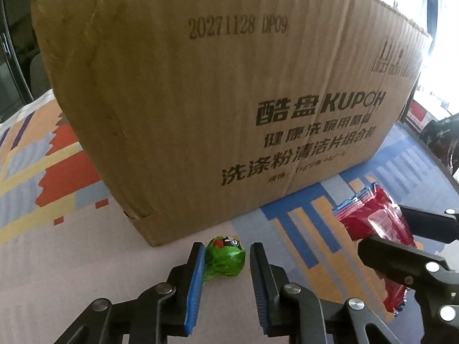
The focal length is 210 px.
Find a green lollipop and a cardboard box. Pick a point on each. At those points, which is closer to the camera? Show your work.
Green lollipop: at (225, 255), depth ≈ 11.5 cm
Cardboard box: at (215, 87), depth ≈ 6.4 cm
Compare the depths: 6.4 < 11.5
Closer to the camera: cardboard box
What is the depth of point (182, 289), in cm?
7.7
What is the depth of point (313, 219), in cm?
15.5
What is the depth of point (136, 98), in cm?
5.5
